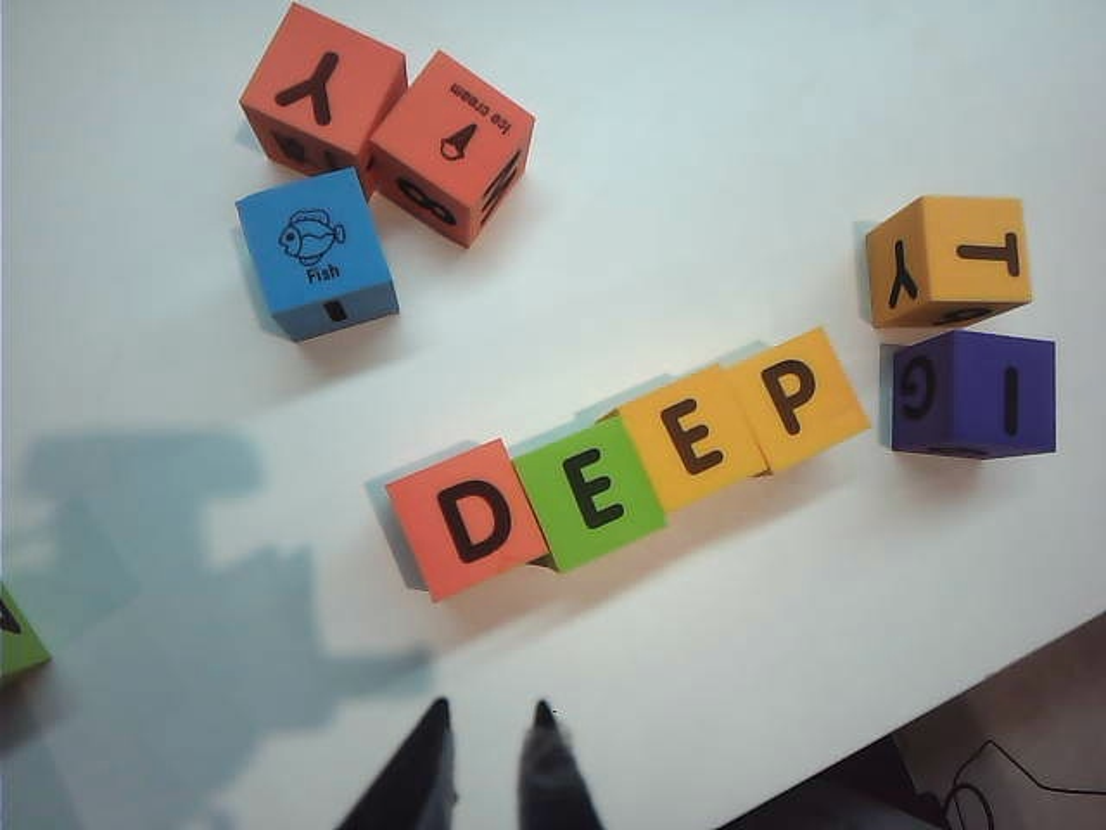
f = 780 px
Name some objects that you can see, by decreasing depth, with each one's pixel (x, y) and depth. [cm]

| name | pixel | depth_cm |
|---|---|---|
| yellow letter block | [939, 260] | 35.8 |
| blue letter block | [959, 393] | 35.1 |
| yellow letter block | [797, 396] | 34.0 |
| yellow letter block | [693, 438] | 33.1 |
| red letter block | [453, 146] | 33.1 |
| red letter block | [315, 97] | 32.4 |
| green letter block | [590, 491] | 32.1 |
| blue letter block | [313, 244] | 31.7 |
| green letter block | [21, 649] | 31.3 |
| red letter block | [467, 517] | 31.3 |

